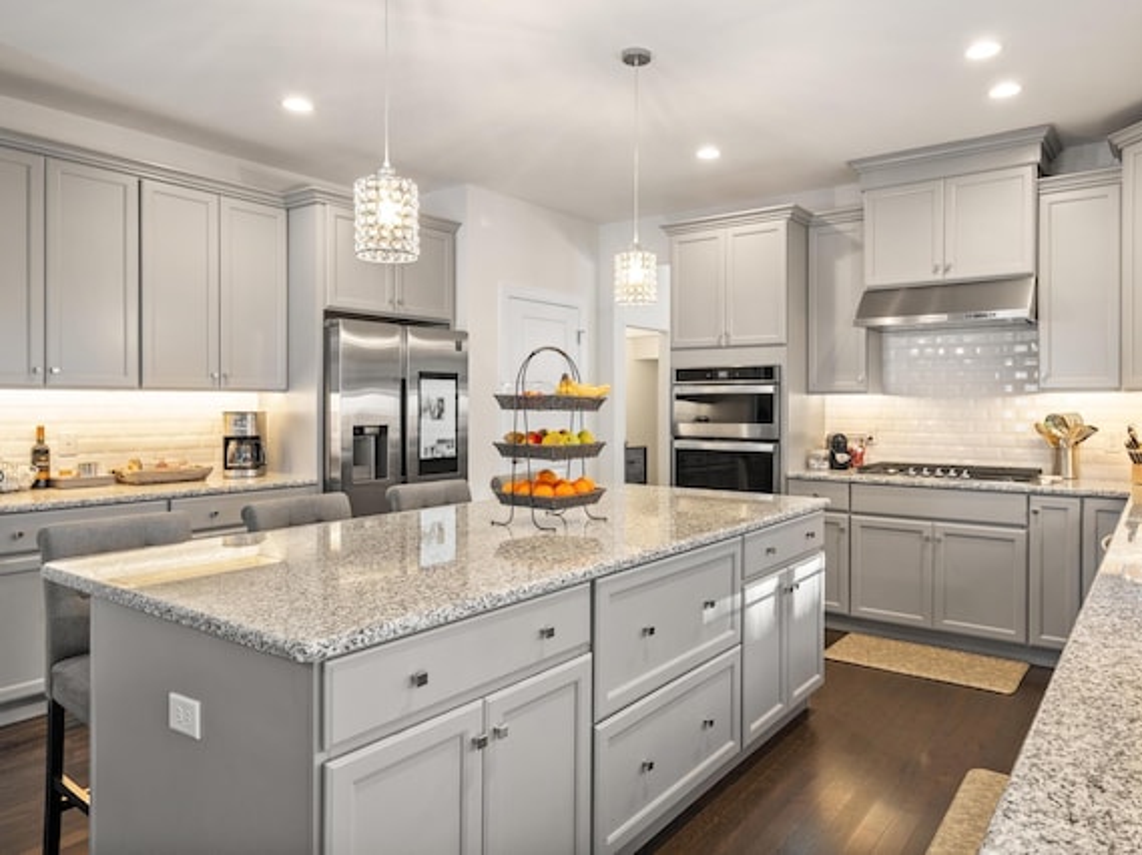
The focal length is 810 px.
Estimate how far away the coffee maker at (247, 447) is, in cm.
444.9
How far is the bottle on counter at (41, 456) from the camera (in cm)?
374.0
